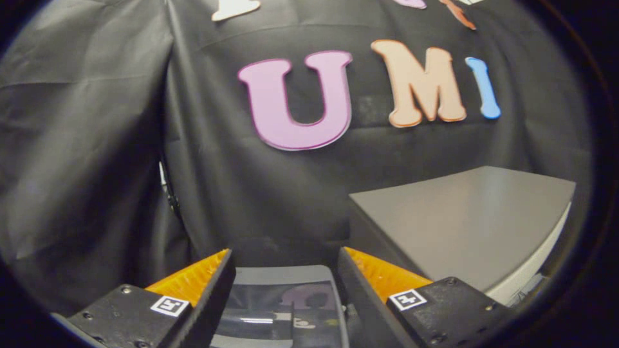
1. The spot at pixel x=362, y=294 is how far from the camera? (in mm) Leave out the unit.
89
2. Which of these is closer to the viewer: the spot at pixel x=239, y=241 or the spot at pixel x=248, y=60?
spot at pixel x=248, y=60
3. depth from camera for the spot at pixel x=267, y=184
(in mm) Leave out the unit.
331
